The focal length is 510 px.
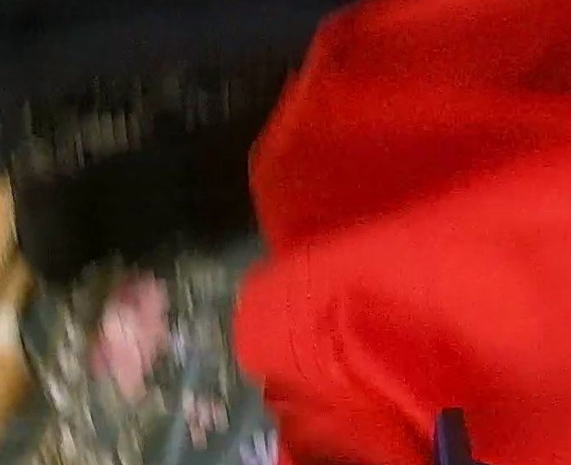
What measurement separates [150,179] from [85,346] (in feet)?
0.295

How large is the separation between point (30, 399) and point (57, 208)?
0.098 meters

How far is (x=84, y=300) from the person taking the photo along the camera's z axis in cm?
26.7

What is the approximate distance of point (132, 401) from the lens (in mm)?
214

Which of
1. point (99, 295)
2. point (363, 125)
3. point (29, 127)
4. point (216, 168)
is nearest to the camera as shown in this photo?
point (363, 125)

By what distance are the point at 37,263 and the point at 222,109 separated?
0.147 metres

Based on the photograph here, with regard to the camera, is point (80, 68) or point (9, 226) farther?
point (9, 226)

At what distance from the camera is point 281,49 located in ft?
0.572

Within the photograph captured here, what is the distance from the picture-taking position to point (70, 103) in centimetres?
19.2

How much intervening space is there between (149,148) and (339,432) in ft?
0.526

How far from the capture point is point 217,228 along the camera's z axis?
0.255 m

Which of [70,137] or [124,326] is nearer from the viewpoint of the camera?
[70,137]

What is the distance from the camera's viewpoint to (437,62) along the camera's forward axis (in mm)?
153

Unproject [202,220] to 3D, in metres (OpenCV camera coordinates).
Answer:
(-0.041, -0.006, 0.252)

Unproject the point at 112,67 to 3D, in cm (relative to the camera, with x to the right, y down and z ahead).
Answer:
(-6.5, -6.0, 17.2)

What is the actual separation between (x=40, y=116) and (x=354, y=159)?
0.135 meters

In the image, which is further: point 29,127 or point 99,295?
point 99,295

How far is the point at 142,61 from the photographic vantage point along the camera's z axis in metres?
0.173

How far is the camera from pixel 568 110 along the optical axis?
166mm

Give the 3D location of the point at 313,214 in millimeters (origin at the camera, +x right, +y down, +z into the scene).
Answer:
(9, -6, 162)

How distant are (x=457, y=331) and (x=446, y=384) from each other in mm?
13

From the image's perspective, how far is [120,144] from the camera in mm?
216

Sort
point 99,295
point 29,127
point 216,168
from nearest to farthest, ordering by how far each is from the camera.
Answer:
1. point 29,127
2. point 216,168
3. point 99,295
